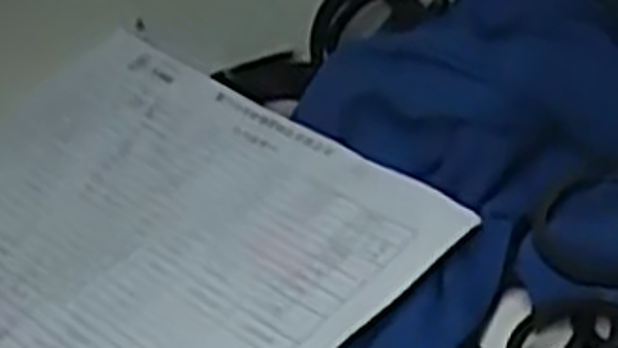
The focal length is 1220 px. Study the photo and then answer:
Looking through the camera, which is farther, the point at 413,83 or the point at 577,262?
the point at 413,83

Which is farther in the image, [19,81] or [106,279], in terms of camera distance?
[19,81]

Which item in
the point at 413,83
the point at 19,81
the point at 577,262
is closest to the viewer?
the point at 577,262

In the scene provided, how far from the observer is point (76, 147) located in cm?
51.1

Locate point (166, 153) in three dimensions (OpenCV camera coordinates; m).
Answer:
(-0.056, -0.008, 0.493)

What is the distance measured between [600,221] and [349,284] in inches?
3.77

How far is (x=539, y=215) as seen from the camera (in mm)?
432

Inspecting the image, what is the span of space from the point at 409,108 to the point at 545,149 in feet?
0.17

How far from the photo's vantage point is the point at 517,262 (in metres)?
0.43

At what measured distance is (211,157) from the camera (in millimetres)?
483

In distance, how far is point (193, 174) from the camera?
0.48 metres

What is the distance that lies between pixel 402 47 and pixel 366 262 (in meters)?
0.10

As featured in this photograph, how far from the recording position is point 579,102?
44.8 cm

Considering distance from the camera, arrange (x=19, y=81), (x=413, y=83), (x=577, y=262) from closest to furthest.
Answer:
(x=577, y=262), (x=413, y=83), (x=19, y=81)

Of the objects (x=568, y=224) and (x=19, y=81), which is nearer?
(x=568, y=224)

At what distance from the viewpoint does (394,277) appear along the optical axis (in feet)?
1.34

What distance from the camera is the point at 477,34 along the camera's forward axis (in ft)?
1.51

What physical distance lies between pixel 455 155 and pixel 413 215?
0.122ft

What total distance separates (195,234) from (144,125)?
76mm

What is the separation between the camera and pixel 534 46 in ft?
1.49

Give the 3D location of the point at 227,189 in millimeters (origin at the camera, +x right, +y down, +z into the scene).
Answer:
(-31, 6, 466)

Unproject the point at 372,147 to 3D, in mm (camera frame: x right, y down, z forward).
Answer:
(24, -10, 461)

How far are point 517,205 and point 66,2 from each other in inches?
11.72
